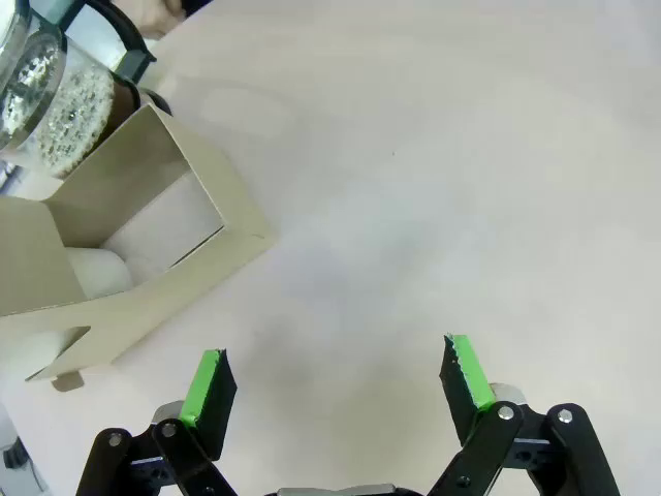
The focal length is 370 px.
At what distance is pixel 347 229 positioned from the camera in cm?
24.3

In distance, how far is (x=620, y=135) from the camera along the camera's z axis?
0.718ft

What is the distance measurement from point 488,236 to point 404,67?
134 millimetres

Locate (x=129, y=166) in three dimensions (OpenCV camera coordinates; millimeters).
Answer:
(-121, -52, 200)

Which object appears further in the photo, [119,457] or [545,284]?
[545,284]

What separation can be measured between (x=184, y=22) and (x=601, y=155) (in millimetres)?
364

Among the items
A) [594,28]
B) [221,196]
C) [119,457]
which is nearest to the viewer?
[119,457]

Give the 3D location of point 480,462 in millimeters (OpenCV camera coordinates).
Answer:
(36, 50, 75)

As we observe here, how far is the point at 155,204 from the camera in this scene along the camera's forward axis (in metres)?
0.262

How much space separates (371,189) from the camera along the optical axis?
0.242 m

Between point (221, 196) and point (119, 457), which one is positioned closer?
point (119, 457)

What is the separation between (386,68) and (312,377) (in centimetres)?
22.3

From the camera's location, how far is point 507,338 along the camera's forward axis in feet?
0.733

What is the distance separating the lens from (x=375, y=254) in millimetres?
239

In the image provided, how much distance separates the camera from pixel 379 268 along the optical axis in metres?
0.238

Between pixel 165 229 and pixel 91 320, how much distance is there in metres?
0.114

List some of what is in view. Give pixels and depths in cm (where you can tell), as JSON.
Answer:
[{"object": "white rounded form", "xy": [98, 273], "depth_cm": 20.7}, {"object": "brown cardboard carrier", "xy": [156, 249], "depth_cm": 26.0}, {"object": "glass jug", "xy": [46, 93]}]

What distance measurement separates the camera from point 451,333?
9.01 inches
